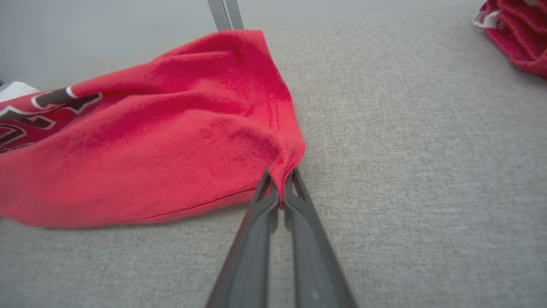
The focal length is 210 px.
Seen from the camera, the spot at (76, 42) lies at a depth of 65.3 cm.
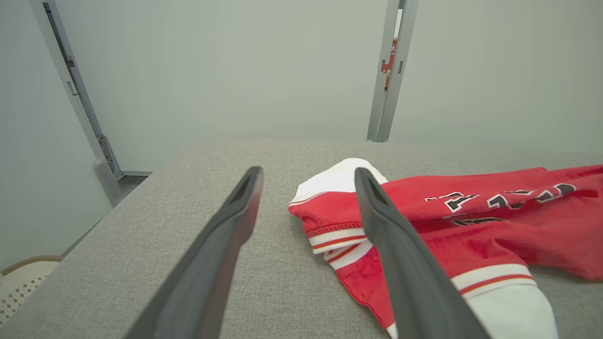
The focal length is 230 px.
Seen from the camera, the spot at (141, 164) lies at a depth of 87.7 cm.
